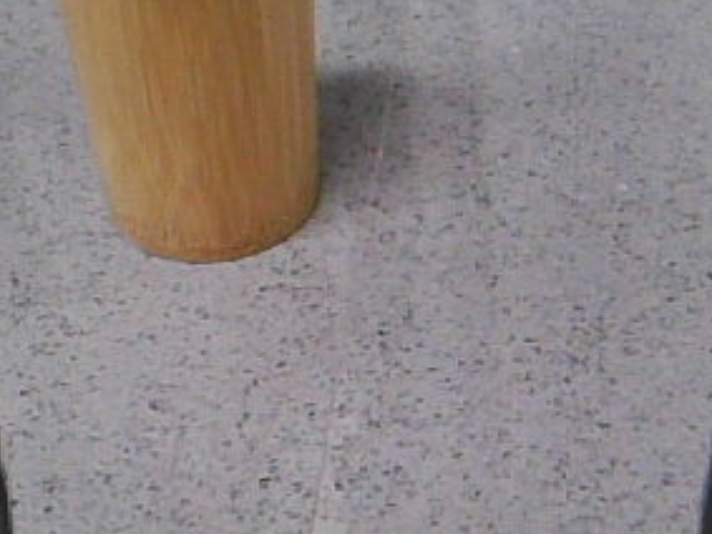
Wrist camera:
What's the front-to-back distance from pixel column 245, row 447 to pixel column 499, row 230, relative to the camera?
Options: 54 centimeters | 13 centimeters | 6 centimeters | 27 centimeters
6 centimeters
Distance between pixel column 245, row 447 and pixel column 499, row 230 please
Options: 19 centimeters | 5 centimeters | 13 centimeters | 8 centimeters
13 centimeters
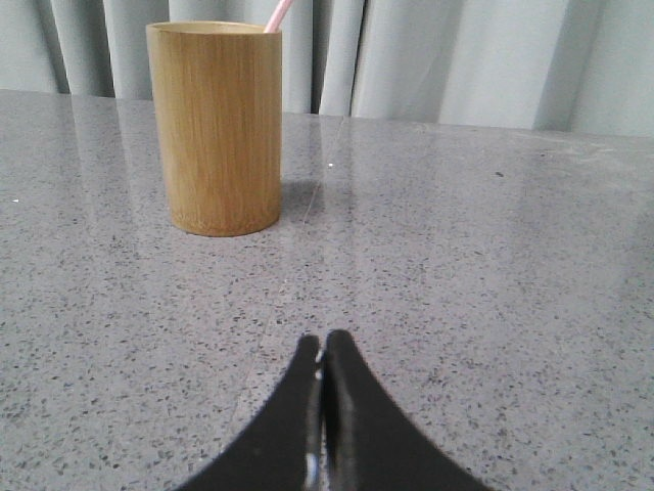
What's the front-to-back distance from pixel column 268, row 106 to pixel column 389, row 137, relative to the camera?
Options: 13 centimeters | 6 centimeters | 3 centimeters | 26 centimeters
26 centimeters
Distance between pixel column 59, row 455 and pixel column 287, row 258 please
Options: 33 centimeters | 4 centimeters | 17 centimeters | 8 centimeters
17 centimeters
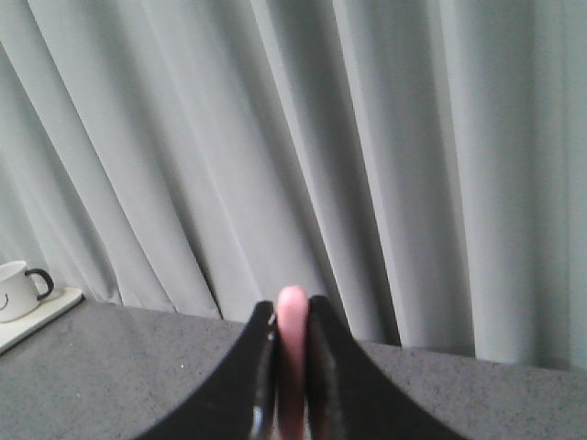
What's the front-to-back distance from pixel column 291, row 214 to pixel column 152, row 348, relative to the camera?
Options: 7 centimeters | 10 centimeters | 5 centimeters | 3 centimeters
10 centimeters
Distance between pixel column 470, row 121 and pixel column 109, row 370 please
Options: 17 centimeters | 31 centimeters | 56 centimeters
56 centimeters
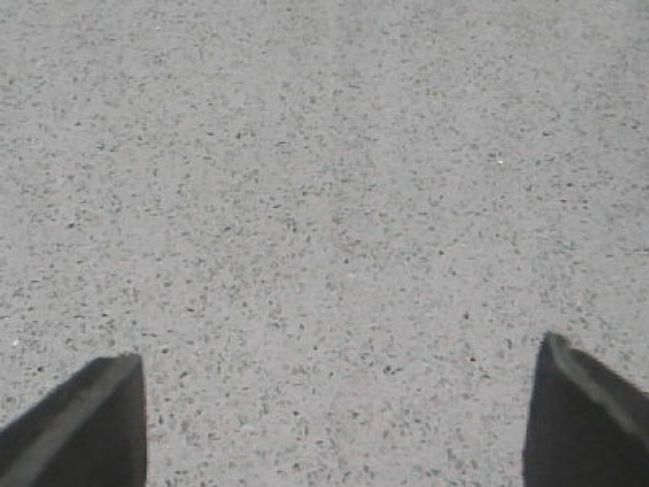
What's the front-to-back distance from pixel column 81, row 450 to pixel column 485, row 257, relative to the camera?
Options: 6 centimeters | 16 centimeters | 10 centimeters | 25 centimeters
25 centimeters
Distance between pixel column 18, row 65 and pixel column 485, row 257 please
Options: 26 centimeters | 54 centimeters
26 centimeters
